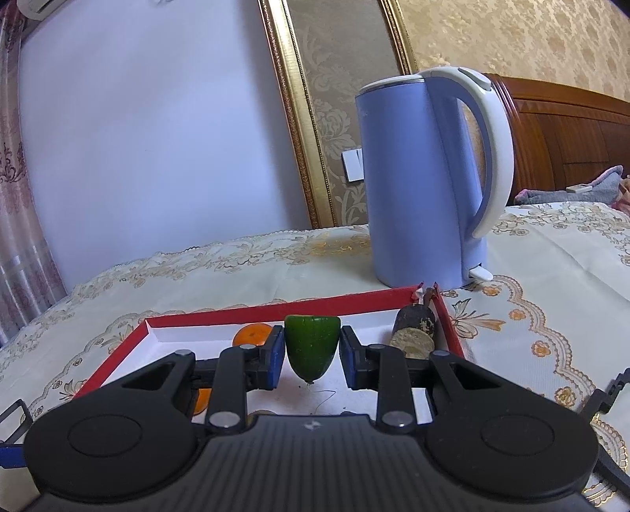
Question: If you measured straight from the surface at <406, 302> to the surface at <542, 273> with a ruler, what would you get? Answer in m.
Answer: Straight line: 0.181 meters.

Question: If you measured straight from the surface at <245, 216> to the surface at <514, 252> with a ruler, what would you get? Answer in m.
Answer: Straight line: 0.865 meters.

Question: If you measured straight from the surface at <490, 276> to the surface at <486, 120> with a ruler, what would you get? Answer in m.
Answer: Straight line: 0.156 meters.

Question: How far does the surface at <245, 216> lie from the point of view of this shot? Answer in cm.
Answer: 101.0 centimeters, roughly.

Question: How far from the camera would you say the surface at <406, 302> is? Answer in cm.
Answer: About 24.7 centimeters from the camera.

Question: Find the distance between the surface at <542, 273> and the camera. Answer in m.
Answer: About 0.259 meters from the camera.

